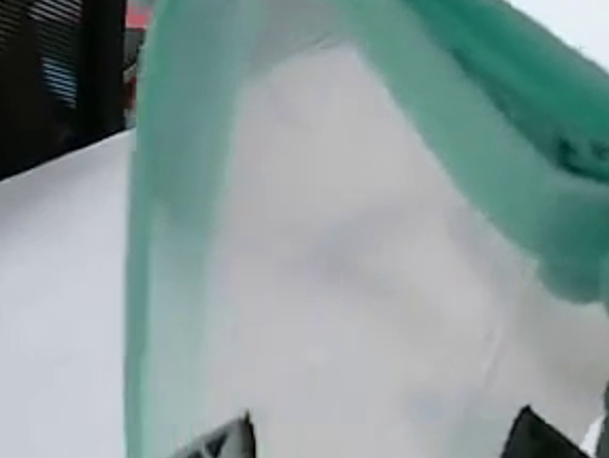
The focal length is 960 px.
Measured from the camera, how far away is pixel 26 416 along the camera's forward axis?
0.374 m

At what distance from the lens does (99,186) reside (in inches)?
19.86

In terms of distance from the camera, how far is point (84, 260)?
1.486 feet

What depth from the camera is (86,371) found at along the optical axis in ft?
1.276

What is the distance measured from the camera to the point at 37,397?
38.0 cm

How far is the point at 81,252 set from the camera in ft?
1.503

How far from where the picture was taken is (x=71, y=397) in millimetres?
377

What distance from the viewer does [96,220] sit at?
479mm
